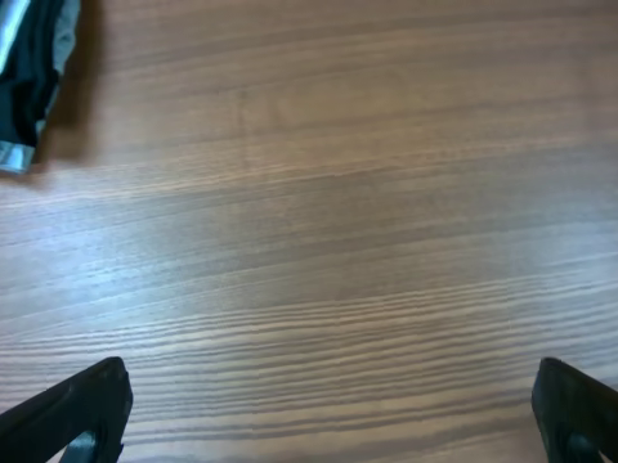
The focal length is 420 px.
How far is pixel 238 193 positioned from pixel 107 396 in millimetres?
333

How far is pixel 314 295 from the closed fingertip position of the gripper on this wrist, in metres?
0.302

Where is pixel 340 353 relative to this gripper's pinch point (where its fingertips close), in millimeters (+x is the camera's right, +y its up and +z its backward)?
(25, -79, -291)

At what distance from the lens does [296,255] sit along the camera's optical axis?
0.402 metres

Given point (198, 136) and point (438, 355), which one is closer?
point (438, 355)

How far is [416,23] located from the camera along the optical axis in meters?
0.448

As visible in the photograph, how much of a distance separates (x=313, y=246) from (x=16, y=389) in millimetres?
292

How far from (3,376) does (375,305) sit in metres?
0.339

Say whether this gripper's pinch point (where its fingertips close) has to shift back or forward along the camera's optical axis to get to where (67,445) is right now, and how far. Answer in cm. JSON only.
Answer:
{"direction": "back", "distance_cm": 1.7}

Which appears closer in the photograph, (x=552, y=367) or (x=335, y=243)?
(x=552, y=367)

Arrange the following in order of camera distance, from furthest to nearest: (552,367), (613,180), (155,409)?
(613,180)
(155,409)
(552,367)

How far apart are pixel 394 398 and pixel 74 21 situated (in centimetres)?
48.6

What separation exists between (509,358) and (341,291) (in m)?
0.172

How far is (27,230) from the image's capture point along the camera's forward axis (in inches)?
16.09

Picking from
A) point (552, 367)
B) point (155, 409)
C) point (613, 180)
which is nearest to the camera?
point (552, 367)

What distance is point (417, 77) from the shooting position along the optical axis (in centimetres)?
43.6

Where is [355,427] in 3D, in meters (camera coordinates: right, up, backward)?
(0.043, -0.178, -0.375)

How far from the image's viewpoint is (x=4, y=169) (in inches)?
16.49

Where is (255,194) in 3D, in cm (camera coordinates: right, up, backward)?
(-5.1, 3.6, -41.4)

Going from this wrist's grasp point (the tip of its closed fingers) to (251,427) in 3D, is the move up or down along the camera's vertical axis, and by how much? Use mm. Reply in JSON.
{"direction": "down", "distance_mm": 142}

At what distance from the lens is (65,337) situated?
0.390 metres

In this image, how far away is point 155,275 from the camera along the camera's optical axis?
1.312ft

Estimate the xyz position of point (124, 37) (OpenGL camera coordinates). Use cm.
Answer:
(-19.1, 20.2, -44.5)

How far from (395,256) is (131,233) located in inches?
9.96

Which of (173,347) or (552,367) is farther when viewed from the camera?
(173,347)

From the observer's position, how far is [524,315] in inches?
15.38

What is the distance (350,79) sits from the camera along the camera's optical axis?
436 mm
